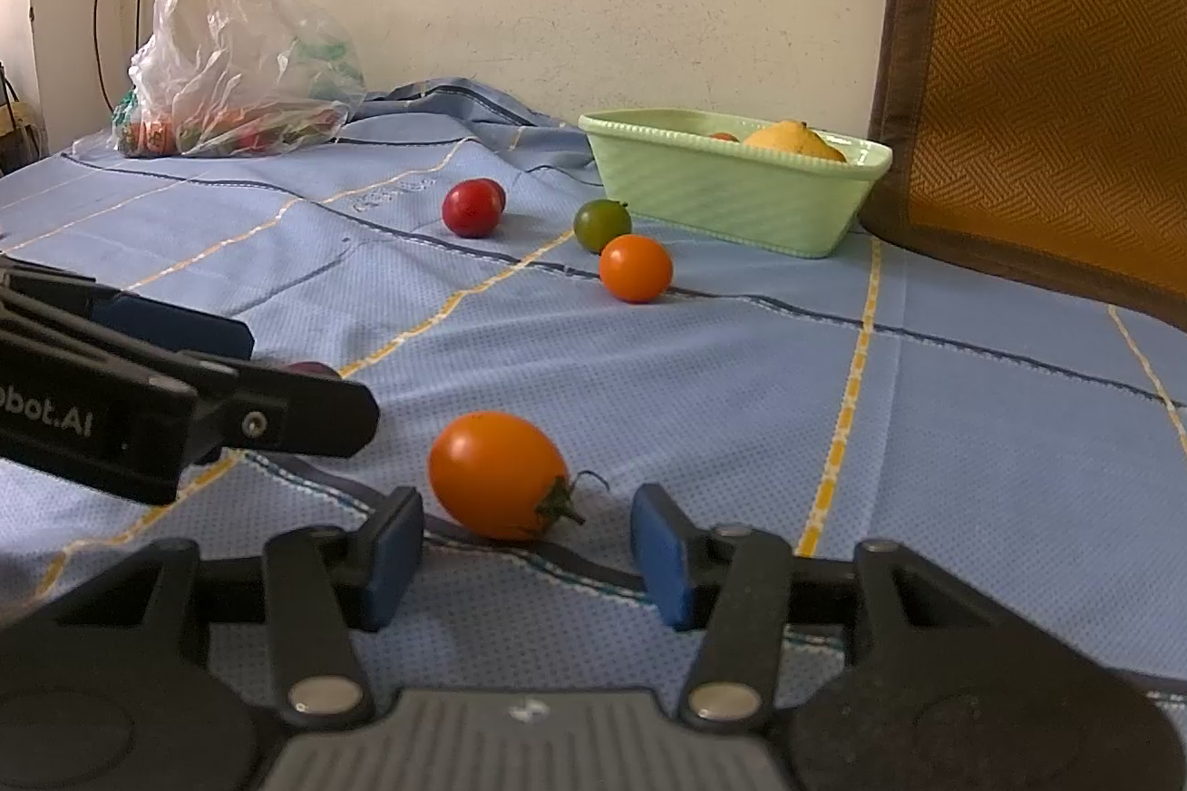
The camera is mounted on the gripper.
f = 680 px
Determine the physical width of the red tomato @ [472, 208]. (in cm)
Roughly 3.0 cm.
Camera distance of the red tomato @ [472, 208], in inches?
Roughly 12.9 in.
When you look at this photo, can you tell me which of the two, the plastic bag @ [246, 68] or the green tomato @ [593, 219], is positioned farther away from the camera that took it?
The plastic bag.
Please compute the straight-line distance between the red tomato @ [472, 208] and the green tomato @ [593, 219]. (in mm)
Roughly 60 mm.
